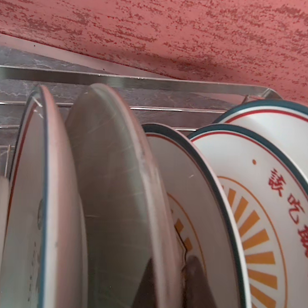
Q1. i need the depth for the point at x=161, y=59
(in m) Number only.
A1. 0.373

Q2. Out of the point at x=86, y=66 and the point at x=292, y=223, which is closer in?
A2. point at x=292, y=223

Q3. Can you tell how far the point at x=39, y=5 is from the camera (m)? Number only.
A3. 0.316

